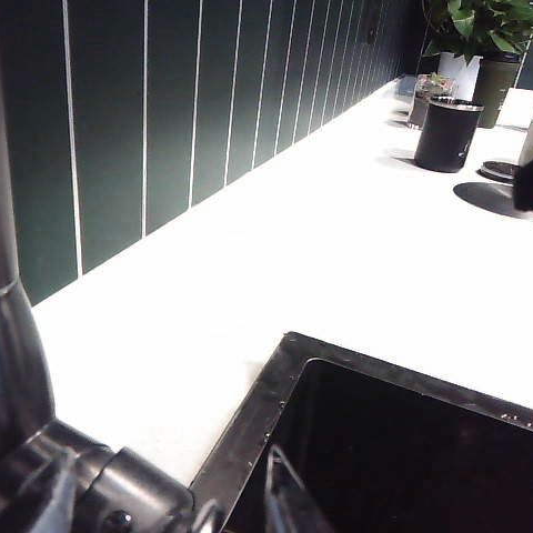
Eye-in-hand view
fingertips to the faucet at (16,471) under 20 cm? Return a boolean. True
